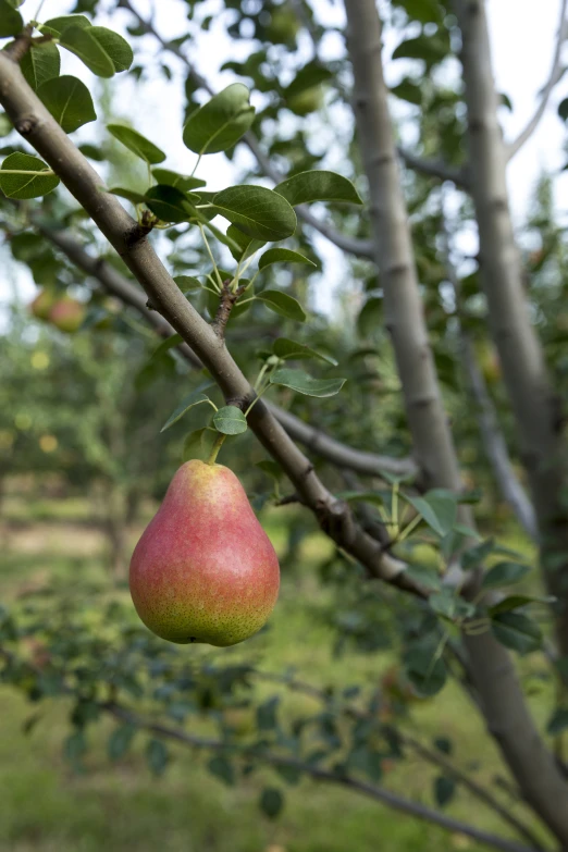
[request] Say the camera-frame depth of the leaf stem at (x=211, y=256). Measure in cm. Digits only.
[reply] 50
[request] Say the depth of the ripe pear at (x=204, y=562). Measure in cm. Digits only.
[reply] 53
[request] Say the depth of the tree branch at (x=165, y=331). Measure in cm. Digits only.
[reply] 80
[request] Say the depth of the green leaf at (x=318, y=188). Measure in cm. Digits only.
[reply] 53
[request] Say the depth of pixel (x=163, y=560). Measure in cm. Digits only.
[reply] 53
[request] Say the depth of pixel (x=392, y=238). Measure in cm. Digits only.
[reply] 94
